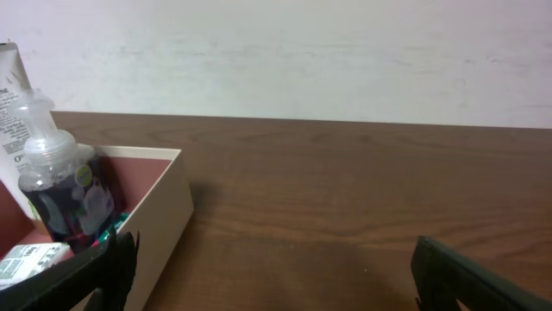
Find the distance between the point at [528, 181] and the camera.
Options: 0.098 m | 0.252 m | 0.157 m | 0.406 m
0.406 m
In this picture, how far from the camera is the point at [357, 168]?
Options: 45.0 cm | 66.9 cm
45.0 cm
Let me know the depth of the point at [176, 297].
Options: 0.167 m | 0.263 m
0.263 m
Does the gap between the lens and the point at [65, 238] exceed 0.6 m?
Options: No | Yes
No
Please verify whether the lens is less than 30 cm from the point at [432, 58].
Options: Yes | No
No
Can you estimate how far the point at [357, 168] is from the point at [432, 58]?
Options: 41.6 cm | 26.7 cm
26.7 cm
